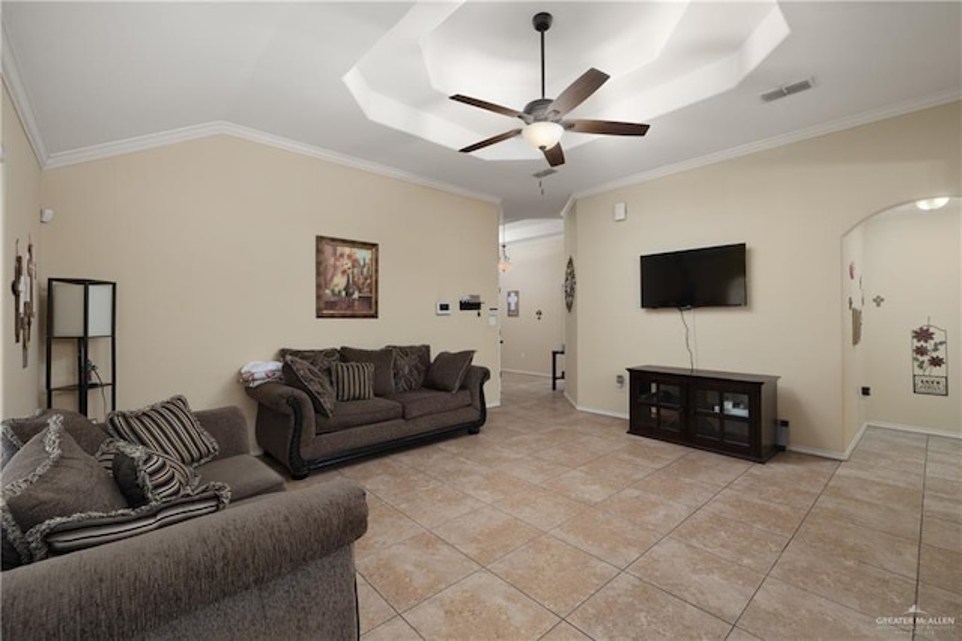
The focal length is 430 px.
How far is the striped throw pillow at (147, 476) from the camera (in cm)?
148.4
